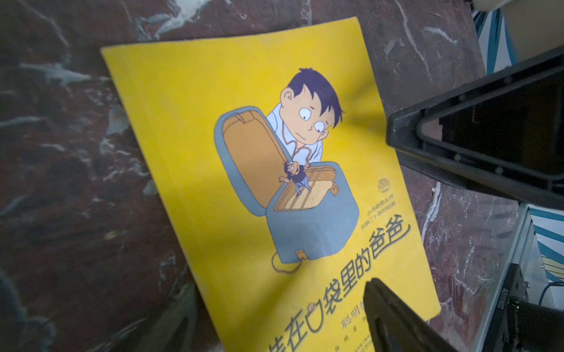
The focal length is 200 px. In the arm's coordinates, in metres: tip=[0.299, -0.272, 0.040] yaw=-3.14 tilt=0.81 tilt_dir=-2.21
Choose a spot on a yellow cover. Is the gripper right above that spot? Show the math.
Yellow cover: at (286, 242)
Where the gripper would land: (266, 277)
Error right in the picture ≈ 0.012 m
Error up in the picture ≈ 0.016 m
Picture right, in the arm's axes = (cos(yaw), sin(yaw)) = (cos(-3.14), sin(-3.14)) = (-1.000, -0.002)
Picture up, in the arm's axes = (-sin(yaw), cos(yaw)) = (0.002, -1.000)
Move = error right × picture right + error up × picture up = 0.012 × (-1.000, -0.002) + 0.016 × (0.002, -1.000) = (-0.012, -0.016) m
Goal = tip + move = (0.299, -0.272) + (-0.012, -0.016) = (0.287, -0.288) m
Length of the move = √((-0.012)² + (-0.016)²) = 0.02000 m
Lined up (within 0.02 m)? 0.02000 ≥ 0.02, so no
